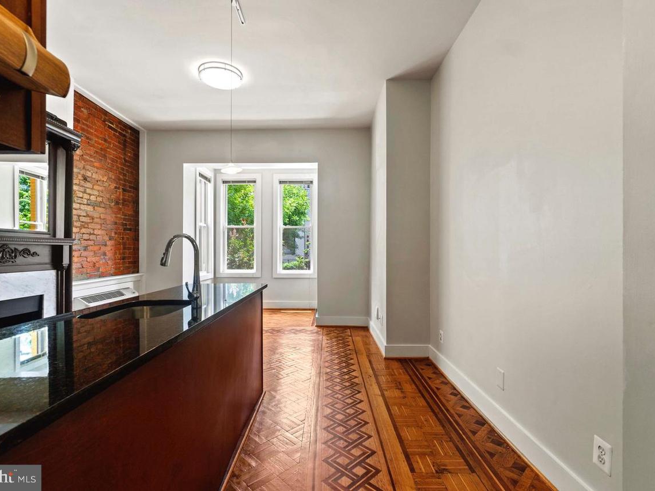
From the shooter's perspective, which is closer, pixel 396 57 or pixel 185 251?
pixel 396 57

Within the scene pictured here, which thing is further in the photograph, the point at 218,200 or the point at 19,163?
the point at 218,200

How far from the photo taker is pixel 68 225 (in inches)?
131

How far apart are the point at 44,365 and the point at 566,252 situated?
6.53 ft

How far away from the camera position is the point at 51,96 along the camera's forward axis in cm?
369

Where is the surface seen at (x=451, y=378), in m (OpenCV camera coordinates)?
(1.09, 1.17, 2.97)

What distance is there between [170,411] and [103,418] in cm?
35

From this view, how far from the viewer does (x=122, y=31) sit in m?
2.88

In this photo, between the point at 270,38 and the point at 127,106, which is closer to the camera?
the point at 270,38

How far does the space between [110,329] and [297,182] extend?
222 inches

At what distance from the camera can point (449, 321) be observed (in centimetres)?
315

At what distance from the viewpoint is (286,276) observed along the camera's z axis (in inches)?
258

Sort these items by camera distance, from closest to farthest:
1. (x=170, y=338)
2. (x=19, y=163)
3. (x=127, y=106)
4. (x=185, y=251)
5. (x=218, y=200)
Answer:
(x=170, y=338) → (x=19, y=163) → (x=127, y=106) → (x=185, y=251) → (x=218, y=200)

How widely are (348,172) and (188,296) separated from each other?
366 cm

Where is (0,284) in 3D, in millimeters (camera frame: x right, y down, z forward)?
(-2512, 297, 2633)

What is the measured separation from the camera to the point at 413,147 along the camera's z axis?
12.0ft

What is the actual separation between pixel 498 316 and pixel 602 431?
2.94 feet

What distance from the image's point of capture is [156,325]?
1198mm

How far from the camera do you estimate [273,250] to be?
21.5ft

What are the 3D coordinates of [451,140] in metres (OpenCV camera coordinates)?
(1.13, -0.95, 3.09)

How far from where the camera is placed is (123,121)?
483cm

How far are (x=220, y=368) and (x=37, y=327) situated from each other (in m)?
0.73

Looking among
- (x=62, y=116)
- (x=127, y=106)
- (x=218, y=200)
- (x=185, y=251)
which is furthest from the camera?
(x=218, y=200)
